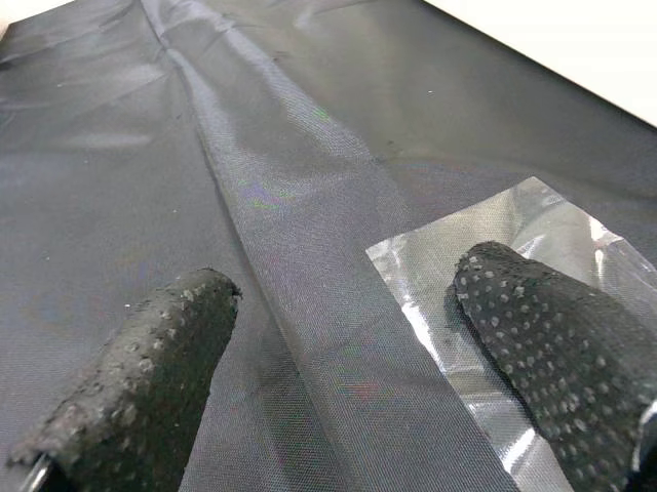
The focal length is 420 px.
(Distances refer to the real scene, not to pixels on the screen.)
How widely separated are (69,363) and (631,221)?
0.566 ft

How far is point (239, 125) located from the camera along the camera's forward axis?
189mm

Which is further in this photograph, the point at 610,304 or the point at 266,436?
the point at 266,436

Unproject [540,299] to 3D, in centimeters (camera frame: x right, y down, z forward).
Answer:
(3.7, 1.0, 7.3)

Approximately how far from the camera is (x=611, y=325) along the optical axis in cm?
6.2

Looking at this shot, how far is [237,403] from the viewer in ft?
0.359

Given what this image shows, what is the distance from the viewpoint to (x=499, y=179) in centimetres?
13.6

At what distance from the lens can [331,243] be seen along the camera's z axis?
0.436ft

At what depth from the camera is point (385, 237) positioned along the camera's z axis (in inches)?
5.14

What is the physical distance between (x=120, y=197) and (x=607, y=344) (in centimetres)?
17.7

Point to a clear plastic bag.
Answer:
(448, 263)

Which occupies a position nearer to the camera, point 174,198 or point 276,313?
point 276,313

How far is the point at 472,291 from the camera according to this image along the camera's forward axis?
92 mm

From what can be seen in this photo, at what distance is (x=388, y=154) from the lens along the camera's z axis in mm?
156

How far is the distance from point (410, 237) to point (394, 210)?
0.51 inches

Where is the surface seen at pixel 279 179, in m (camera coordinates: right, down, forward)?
(-0.019, -0.024, 0.155)

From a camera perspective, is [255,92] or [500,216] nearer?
[500,216]

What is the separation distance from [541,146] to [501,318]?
8.6cm
